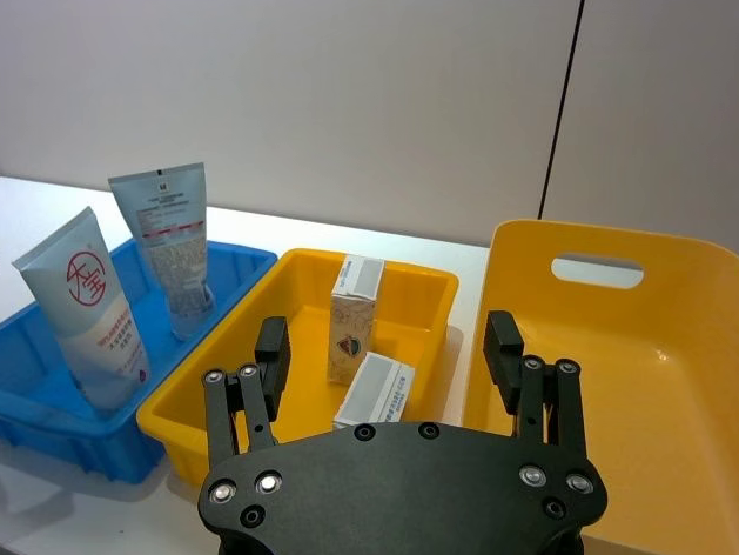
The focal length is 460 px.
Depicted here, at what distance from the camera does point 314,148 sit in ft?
2.007

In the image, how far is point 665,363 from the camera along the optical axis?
0.409 meters

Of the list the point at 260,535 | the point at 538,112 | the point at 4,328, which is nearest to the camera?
the point at 260,535

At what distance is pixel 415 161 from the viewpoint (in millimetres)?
569

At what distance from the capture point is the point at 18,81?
0.740 meters

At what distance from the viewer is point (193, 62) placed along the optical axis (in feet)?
1.994

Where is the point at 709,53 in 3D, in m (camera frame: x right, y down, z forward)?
(0.306, -0.202, 0.411)

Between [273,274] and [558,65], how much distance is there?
0.351 meters

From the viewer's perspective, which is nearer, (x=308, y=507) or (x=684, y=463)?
(x=308, y=507)

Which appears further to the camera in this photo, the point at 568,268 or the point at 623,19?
the point at 568,268

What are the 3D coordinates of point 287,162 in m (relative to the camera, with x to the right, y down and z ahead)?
(-0.114, -0.159, 0.641)

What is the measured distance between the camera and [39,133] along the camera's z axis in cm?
78.8

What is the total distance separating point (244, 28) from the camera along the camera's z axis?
0.558 meters

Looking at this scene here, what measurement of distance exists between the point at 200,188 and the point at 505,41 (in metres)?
0.335

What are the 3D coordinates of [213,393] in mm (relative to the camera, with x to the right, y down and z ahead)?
(-51, 38, 151)

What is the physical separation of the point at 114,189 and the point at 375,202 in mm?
334

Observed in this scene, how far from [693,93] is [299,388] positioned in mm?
456

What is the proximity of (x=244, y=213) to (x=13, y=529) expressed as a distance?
47.3 centimetres

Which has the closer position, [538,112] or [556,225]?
[556,225]

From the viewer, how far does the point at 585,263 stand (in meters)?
0.559

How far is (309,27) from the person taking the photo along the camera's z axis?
1.735 ft

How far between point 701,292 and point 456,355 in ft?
0.689

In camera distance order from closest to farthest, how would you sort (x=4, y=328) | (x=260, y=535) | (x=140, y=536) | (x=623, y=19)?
(x=260, y=535)
(x=140, y=536)
(x=4, y=328)
(x=623, y=19)
